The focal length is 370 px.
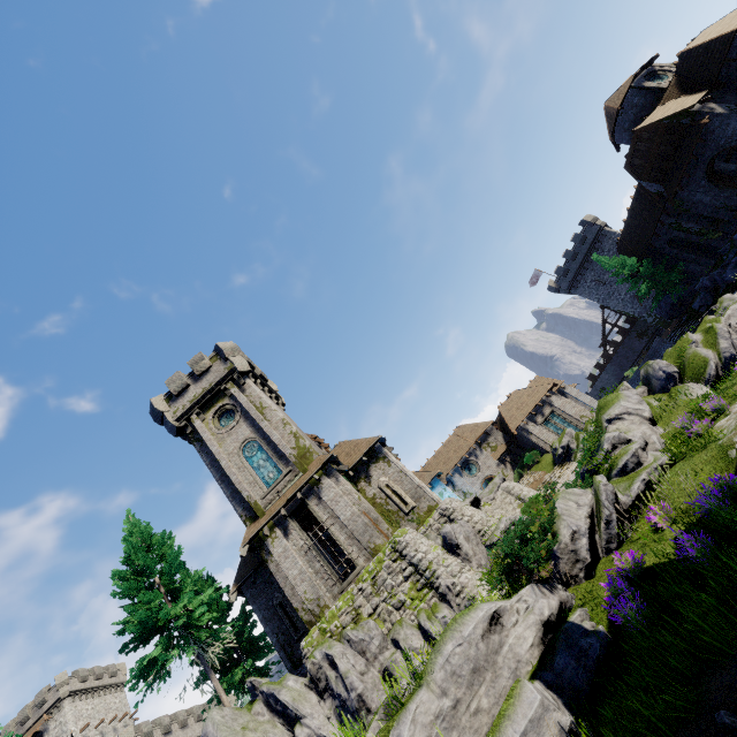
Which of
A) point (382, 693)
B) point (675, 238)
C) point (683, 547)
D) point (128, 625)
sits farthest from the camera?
point (675, 238)

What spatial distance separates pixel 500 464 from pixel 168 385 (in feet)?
107

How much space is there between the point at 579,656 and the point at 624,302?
2308 inches

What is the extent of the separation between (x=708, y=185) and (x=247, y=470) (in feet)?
125

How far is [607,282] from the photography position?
54.2 m

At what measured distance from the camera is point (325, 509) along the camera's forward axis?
2055cm

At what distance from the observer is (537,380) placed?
4444 centimetres

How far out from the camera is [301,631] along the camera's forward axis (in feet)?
66.4

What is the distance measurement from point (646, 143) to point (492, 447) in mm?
29610

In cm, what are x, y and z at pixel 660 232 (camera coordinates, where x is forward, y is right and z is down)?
(3462, 2743, -1282)

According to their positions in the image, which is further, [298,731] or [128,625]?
[128,625]

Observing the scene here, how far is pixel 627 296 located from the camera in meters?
52.8

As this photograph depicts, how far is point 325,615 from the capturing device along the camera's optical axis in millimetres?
17500

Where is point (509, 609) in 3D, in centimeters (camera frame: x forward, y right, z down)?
(804, 308, 526)

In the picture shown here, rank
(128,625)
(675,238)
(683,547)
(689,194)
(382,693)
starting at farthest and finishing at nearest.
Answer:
(675,238)
(689,194)
(128,625)
(382,693)
(683,547)

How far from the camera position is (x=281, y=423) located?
24.7 metres

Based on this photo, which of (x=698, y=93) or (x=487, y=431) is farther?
(x=487, y=431)

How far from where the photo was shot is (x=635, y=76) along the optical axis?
29.2 meters

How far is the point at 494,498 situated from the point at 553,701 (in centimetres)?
2185

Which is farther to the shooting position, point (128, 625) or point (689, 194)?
point (689, 194)

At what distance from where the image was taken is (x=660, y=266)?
34719mm

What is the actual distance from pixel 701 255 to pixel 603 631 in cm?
3977

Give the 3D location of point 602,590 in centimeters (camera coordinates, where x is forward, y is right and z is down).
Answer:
(865, 550, 520)
